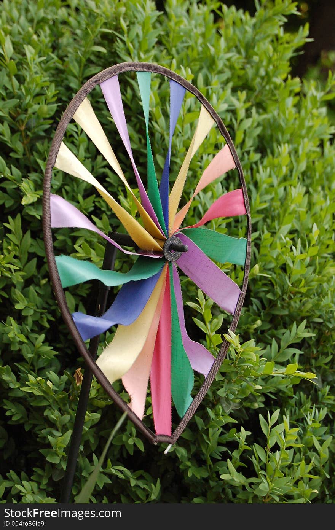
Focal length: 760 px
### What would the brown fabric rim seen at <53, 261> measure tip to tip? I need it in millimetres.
299 millimetres or so.

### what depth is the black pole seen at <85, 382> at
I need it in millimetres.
Approximately 659 millimetres.

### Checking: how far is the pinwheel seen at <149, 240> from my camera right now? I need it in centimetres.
The pinwheel seen at <149, 240> sits about 63.8 centimetres away.

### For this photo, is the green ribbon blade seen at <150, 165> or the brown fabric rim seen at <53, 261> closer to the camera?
Should be the brown fabric rim.

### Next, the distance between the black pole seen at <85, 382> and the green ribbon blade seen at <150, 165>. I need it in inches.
That's roughly 7.8 inches.

